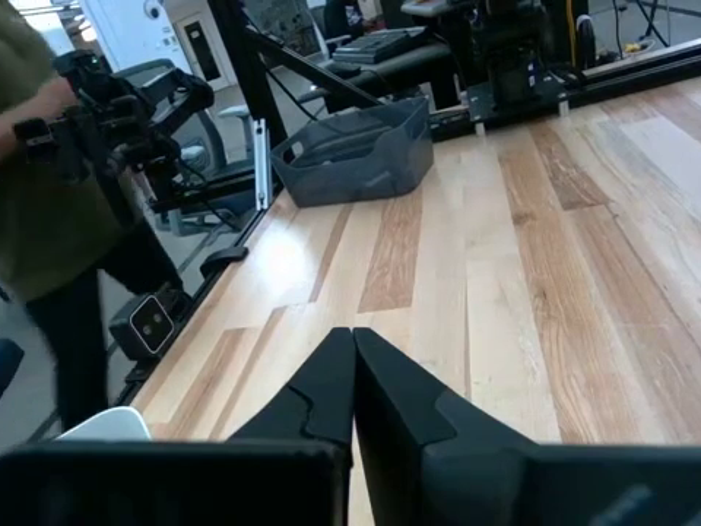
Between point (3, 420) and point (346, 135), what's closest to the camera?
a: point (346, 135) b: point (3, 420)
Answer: a
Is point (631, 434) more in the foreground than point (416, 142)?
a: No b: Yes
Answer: b
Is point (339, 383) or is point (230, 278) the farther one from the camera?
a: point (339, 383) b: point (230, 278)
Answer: b
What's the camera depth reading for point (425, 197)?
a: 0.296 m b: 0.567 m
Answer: b
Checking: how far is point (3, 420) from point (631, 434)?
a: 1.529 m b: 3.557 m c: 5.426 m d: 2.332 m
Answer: d
